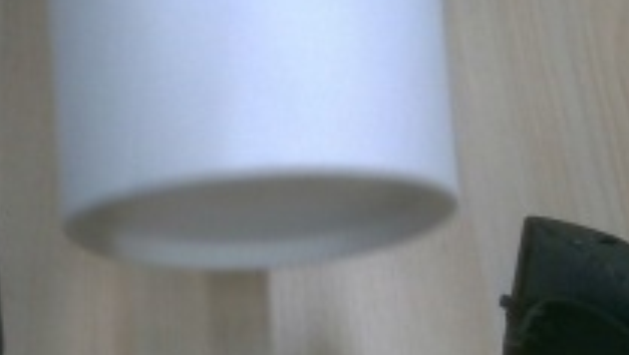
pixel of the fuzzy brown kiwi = Not in frame.
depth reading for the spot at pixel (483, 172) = 6.7 in.
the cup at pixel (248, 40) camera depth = 3.0 in.
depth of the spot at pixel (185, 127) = 2.9 in.
